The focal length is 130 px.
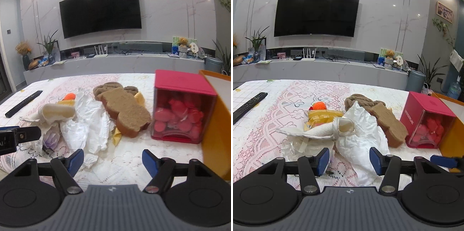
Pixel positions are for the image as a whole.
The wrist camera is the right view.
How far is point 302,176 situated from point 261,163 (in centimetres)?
21.2

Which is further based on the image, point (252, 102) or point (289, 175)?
point (252, 102)

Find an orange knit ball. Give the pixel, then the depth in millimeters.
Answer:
[319, 106], 357 millimeters

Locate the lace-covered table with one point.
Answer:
[260, 142]

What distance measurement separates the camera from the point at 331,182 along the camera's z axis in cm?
21.0

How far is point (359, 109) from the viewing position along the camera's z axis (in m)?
0.27

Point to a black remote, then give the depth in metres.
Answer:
(246, 107), 0.349 metres

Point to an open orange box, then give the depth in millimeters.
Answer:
[461, 134], 232 millimeters

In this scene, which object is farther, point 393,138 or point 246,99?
point 246,99

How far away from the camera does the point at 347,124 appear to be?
254 millimetres

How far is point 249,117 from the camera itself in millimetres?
329

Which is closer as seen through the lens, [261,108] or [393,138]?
[393,138]

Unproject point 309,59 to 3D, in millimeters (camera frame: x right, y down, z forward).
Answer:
(-523, -761, 1641)

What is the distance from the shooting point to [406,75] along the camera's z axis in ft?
5.66

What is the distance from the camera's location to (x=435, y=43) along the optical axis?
1640mm

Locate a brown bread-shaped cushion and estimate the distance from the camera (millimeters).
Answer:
(390,122), 311 millimeters

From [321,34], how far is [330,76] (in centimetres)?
62.0

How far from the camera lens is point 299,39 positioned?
161.2 centimetres

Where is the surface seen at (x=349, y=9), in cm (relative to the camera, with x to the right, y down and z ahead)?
(0.2, -140.5, 134.6)

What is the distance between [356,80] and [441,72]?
1.65 meters

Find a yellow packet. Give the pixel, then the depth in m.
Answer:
(321,117), 0.313 m

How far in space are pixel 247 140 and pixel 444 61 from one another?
2.74m

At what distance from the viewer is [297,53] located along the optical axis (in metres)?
1.71
